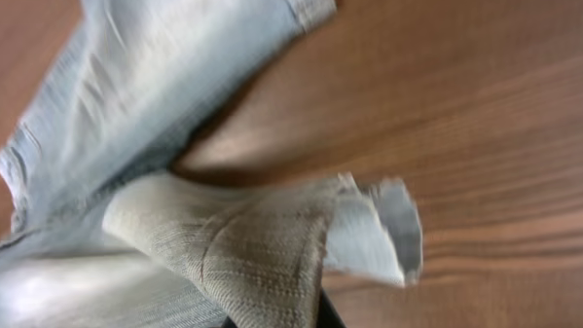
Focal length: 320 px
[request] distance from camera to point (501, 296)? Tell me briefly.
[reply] Approximately 262 millimetres.
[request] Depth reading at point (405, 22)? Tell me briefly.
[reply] 260 millimetres, roughly.
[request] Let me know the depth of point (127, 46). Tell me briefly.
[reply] Approximately 360 millimetres.
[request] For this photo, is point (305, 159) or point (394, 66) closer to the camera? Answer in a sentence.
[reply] It looks like point (394, 66) is nearer.
